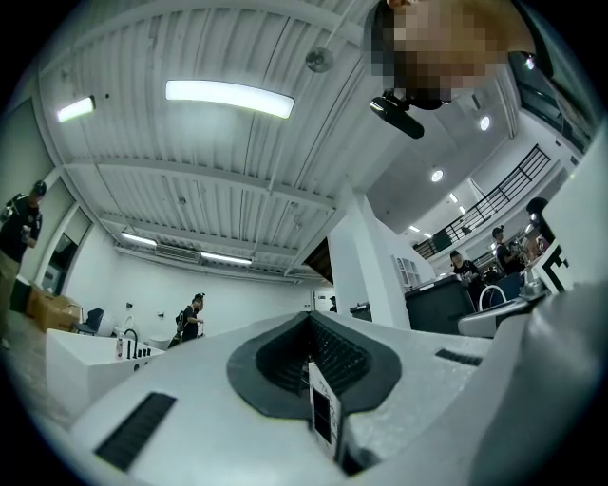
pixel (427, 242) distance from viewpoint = 556 centimeters
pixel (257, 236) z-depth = 265 centimeters
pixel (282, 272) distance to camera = 466 centimeters
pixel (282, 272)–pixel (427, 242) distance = 672 centimeters
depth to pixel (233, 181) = 165 centimeters
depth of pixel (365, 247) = 136 centimeters
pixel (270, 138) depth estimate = 143 centimeters
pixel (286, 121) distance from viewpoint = 128 centimeters
